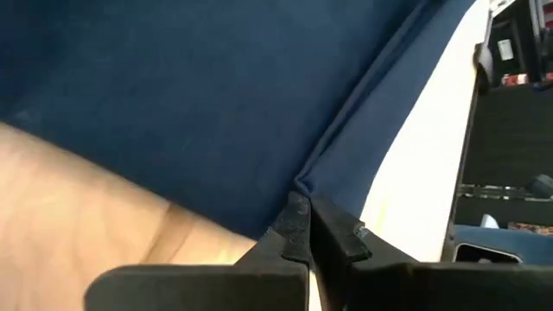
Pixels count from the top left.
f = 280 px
Q1. What margin of depth does the spot at pixel x=222, y=56 have over the spot at pixel x=56, y=104?
A) 4.3 cm B) 2.9 cm C) 6.5 cm
A1. B

Q2. Tell me how far it is between the spot at pixel x=170, y=258 and the spot at pixel x=222, y=56.
A) 0.7 cm B) 3.3 cm C) 1.5 cm D) 7.1 cm
A2. D

Q3. Is it the spot at pixel x=102, y=144 or the spot at pixel x=262, y=50 that's closer to the camera?
A) the spot at pixel x=262, y=50 B) the spot at pixel x=102, y=144
A3. B

Q4. Could you work out the distance between the spot at pixel x=199, y=14 and the spot at pixel x=56, y=104?
A) 3.2 cm B) 5.2 cm
A4. B

Q5. The spot at pixel x=219, y=225 from the spot at pixel x=262, y=50, distance?
A) 7.0 cm B) 2.9 cm C) 4.5 cm D) 11.0 cm
A5. A

Q6. what is distance of the spot at pixel x=199, y=14 to the camera
A) 9.5 cm B) 3.2 cm C) 5.5 cm D) 1.9 cm
A6. A

Q7. How much distance separates the camera from the spot at pixel x=219, y=225?
A) 5.3 cm B) 10.3 cm C) 1.4 cm D) 2.7 cm
A7. B

